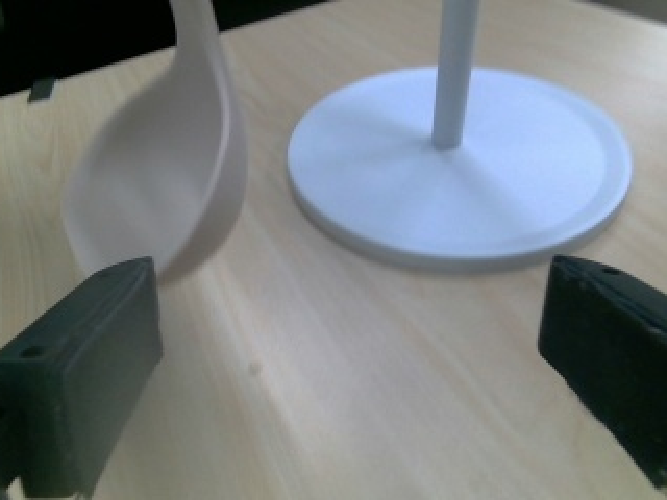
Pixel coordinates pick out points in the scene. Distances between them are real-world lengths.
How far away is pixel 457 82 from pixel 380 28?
24.6 centimetres

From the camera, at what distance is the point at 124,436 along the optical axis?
0.608 feet

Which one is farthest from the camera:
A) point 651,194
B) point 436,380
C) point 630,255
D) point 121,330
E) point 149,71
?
point 149,71

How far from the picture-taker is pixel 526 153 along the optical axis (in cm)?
28.1

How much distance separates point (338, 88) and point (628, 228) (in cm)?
23.8

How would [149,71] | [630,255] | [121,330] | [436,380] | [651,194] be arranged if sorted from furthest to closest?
[149,71] > [651,194] > [630,255] > [436,380] > [121,330]

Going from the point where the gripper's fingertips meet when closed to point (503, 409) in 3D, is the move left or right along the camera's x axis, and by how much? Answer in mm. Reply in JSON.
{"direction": "right", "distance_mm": 65}

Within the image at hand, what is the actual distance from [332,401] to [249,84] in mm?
309

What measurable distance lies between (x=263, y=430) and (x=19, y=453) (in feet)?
0.43

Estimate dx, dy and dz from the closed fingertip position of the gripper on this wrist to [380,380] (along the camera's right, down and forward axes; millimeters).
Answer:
(17, 50, 84)

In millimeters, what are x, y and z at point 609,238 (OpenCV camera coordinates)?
(144, -6, 243)

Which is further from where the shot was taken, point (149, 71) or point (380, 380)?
point (149, 71)

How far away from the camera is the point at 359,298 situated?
8.93 inches

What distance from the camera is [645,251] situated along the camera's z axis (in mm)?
235

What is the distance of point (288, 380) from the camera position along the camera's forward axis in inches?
7.83

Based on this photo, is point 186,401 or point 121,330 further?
point 186,401

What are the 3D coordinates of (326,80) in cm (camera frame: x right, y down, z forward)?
(-0.7, -14.8, 39.4)

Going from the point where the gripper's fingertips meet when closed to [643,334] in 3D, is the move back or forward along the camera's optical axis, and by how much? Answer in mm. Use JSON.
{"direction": "back", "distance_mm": 40}

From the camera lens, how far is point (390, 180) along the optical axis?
274mm

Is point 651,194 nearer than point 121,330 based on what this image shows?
No

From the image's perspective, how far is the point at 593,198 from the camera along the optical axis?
0.819 feet

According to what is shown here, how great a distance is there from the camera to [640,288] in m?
0.08

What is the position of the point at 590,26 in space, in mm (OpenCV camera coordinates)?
(236, -206, 427)

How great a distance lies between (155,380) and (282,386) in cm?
5.9

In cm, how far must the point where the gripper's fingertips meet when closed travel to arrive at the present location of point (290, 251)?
14.3

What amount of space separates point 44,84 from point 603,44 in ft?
1.72

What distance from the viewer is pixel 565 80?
0.36m
